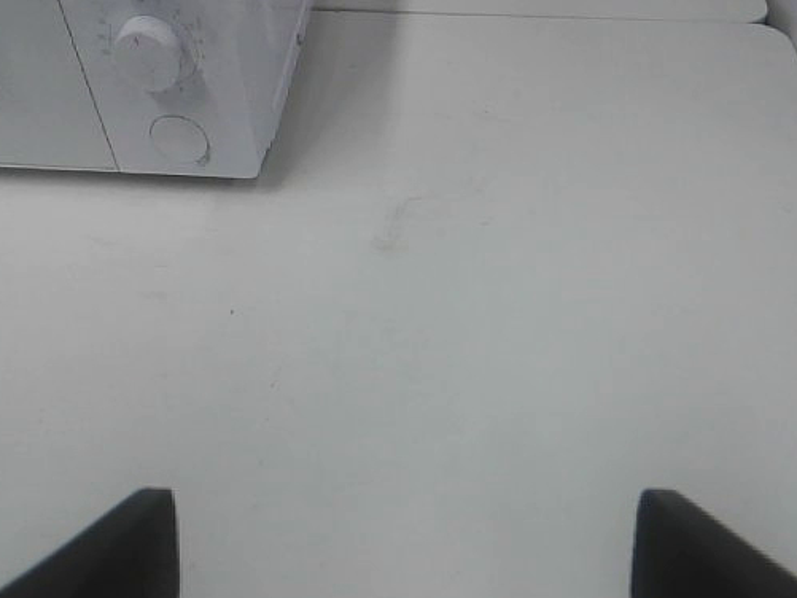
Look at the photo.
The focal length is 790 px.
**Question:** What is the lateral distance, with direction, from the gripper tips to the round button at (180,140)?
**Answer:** Left by 13.4 cm

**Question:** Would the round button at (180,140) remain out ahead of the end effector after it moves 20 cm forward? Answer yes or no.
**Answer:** Yes

